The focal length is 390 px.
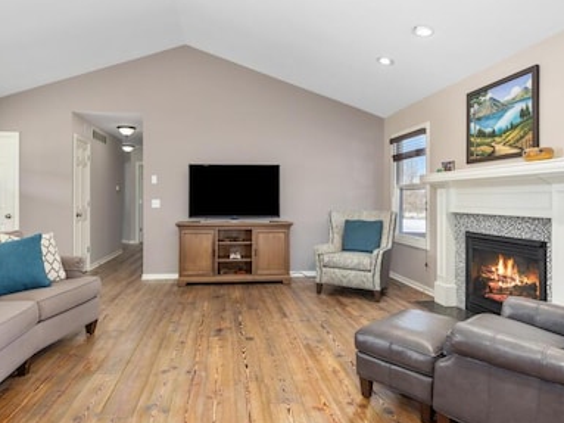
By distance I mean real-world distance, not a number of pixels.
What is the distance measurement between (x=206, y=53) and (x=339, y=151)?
7.58ft

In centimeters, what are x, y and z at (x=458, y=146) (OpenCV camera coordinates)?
(177, -66, 403)

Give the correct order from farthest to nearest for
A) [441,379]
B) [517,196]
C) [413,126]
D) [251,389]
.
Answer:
[413,126] → [517,196] → [251,389] → [441,379]

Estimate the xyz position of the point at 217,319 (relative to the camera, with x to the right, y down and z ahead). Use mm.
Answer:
(-617, 995, 3598)

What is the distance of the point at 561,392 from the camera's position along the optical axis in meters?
1.57

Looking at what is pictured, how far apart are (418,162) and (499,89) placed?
1534mm

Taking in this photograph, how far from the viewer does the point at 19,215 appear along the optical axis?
16.5ft

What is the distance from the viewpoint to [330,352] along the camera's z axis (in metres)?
2.87

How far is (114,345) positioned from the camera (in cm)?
290

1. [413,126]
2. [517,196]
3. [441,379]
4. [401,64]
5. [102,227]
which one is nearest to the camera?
[441,379]

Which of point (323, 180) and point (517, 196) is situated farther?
point (323, 180)

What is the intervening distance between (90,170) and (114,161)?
143cm

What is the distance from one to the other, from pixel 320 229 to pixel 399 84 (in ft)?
7.18

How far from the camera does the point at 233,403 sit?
2150mm

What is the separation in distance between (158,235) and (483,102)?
409 cm

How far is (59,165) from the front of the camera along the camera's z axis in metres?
5.10

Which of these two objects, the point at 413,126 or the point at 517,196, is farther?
the point at 413,126

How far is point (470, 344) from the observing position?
5.80 ft

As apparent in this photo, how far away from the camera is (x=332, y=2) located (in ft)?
10.5

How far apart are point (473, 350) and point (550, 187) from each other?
1.72m

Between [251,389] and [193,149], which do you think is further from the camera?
[193,149]

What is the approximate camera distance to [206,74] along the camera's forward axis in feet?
17.3

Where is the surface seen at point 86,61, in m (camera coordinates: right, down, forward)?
(-2.50, -1.91, 4.71)
